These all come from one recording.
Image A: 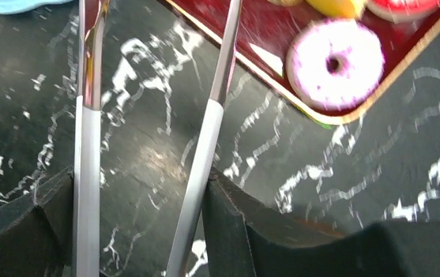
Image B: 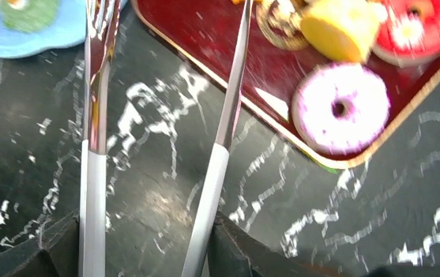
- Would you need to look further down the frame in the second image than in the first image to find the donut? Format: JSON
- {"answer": "yes"}
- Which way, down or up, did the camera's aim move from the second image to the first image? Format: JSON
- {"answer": "down"}
